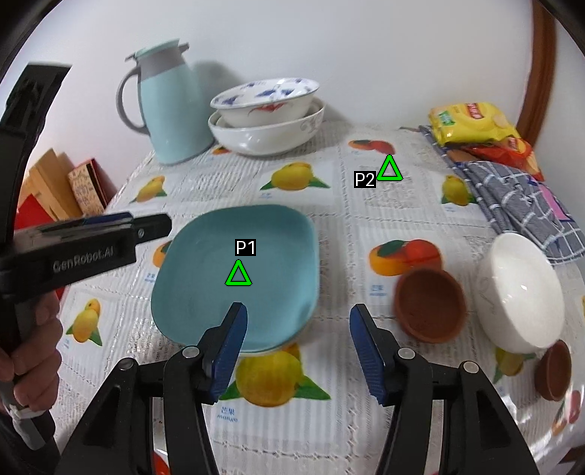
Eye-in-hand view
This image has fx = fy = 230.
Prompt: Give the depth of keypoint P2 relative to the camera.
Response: 31.6 cm

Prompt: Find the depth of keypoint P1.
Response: 20.9 cm

